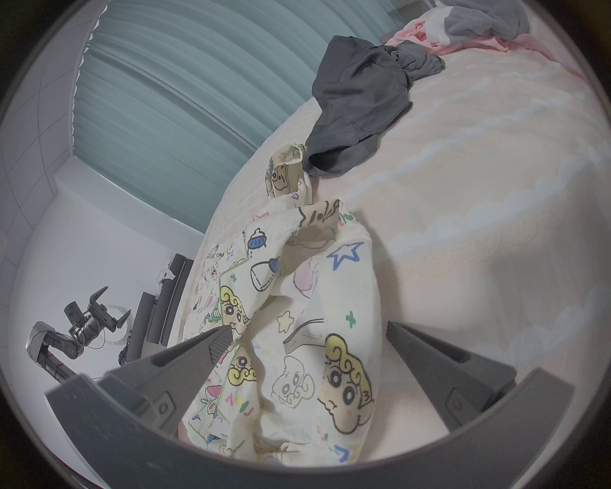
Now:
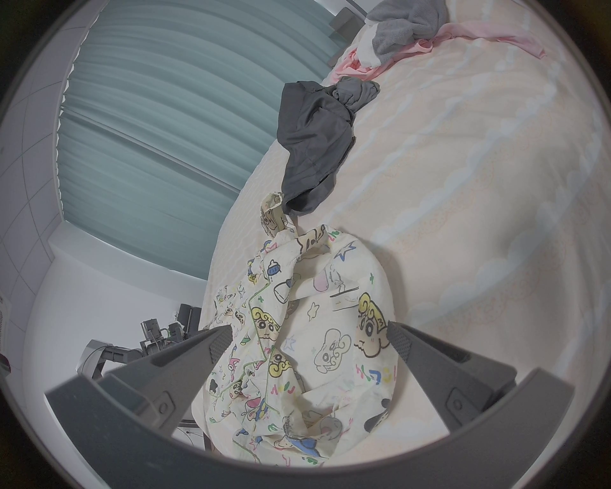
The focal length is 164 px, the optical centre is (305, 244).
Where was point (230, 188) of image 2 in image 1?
[248, 144]
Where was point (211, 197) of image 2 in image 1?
[226, 151]
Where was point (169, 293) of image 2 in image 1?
[167, 241]
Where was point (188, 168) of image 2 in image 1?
[208, 116]
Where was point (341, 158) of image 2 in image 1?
[391, 120]
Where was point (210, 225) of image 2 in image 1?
[220, 180]
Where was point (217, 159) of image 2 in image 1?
[241, 112]
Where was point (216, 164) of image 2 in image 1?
[238, 116]
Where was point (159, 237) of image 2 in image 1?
[166, 183]
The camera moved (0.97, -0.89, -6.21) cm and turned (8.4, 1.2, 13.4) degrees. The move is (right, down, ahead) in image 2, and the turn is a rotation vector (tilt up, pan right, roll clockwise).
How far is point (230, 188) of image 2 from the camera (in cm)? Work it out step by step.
Match in image 1: (248, 144)
Lens distortion: too large to triangulate
Estimated depth ≈ 143.1 cm
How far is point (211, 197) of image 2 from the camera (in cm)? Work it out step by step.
Match in image 1: (226, 151)
Lens distortion: too large to triangulate
Estimated depth ≈ 145.6 cm
